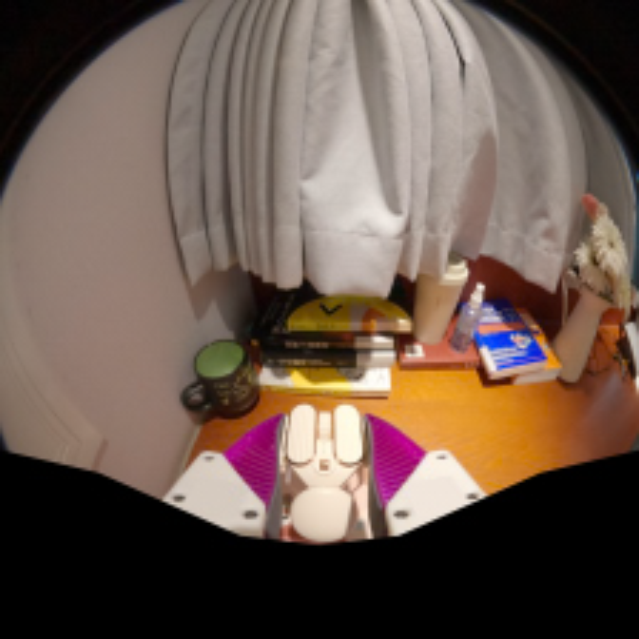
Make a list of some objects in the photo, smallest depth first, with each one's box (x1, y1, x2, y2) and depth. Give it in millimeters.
black mug: [180, 339, 260, 416], 312 mm
book: [474, 300, 548, 379], 369 mm
beige tumbler: [414, 254, 468, 345], 373 mm
clear spray bottle: [451, 282, 485, 351], 387 mm
book: [260, 365, 391, 397], 397 mm
book: [260, 348, 397, 368], 404 mm
book: [288, 297, 411, 334], 411 mm
book: [397, 314, 479, 371], 425 mm
book: [251, 282, 394, 351], 426 mm

